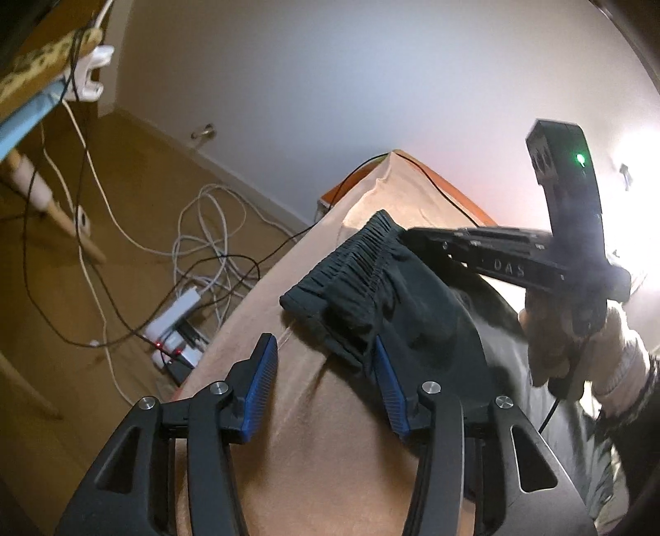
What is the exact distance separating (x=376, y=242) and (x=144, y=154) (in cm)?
95.2

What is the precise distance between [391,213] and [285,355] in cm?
18.7

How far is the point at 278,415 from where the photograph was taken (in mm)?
107

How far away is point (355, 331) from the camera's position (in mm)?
128

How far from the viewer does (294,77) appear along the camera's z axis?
0.451 m

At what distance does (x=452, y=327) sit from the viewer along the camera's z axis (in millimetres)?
148

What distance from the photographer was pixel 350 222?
0.214 m

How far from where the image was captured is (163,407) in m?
0.063

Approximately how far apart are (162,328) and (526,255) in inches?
18.73

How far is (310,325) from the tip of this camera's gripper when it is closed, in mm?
11

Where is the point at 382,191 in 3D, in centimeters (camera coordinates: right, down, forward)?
(6.5, -9.5, 27.6)

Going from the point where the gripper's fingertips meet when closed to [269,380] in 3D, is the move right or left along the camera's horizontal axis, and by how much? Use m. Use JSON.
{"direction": "left", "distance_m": 0.023}

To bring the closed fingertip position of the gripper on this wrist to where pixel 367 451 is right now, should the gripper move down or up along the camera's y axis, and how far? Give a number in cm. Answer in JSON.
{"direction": "down", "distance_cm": 6.0}

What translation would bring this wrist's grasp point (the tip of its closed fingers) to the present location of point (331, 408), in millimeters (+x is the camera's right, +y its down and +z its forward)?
(3, 36, -11)

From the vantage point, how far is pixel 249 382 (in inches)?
3.11

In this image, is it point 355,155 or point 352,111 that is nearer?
point 352,111

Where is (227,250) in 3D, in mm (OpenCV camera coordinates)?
(-247, -59, 607)

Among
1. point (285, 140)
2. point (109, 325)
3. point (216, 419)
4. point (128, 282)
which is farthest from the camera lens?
point (285, 140)

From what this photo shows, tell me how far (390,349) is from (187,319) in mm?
464

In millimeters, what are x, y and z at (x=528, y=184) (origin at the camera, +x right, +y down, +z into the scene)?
(406, -179, 362)

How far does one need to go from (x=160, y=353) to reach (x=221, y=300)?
0.188 m

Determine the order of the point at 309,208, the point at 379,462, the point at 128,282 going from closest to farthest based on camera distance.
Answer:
the point at 379,462, the point at 128,282, the point at 309,208

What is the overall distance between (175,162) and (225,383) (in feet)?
2.960

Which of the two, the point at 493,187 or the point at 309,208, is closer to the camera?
the point at 493,187

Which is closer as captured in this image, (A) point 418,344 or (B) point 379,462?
(B) point 379,462

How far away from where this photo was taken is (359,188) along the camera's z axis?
26.2 centimetres

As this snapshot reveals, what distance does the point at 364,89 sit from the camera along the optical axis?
411 mm
